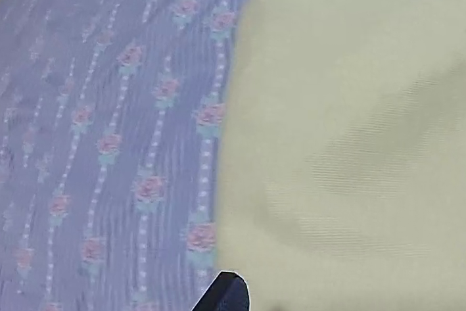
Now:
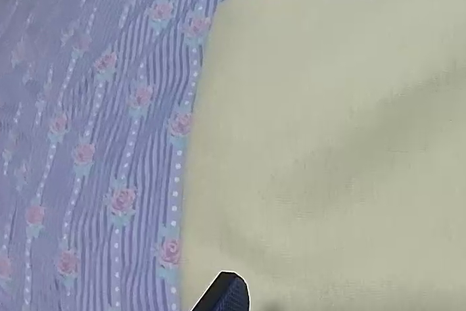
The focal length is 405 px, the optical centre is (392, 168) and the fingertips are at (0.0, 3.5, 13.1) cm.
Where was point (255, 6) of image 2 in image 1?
[282, 0]
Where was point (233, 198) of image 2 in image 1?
[267, 180]
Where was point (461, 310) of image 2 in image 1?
out of view
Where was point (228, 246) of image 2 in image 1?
[258, 229]
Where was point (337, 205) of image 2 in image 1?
[367, 187]
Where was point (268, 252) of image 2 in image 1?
[299, 234]
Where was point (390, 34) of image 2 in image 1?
[414, 27]
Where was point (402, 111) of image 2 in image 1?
[426, 98]
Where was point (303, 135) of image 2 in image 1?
[333, 122]
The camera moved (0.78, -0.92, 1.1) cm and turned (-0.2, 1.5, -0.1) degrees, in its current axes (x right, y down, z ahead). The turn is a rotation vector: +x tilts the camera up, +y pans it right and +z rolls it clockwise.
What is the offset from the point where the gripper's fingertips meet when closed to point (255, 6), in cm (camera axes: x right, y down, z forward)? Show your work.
Same point in image 1: (282, 0)
Lens distortion: too large to triangulate
Depth by eye ≈ 20.9 cm
Right of the camera ≈ -7.8 cm
Down from the camera ≈ -9.3 cm
From the fingertips = (right, down, depth) − fingertips = (-7.8, -9.3, 20.9) − (0.0, 3.5, 13.1) = (-7.8, -12.8, 7.8) cm
Would the fingertips close on that exact spot? no
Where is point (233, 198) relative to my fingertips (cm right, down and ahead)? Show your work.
Same point in image 1: (267, 180)
Lens distortion: too large to triangulate
Depth by eye ≈ 16.8 cm
Right of the camera ≈ -7.0 cm
Down from the camera ≈ 1.3 cm
From the fingertips = (right, down, depth) − fingertips = (-7.0, 1.3, 16.8) − (0.0, 3.5, 13.1) = (-7.0, -2.2, 3.7) cm
Would the fingertips close on that exact spot? no
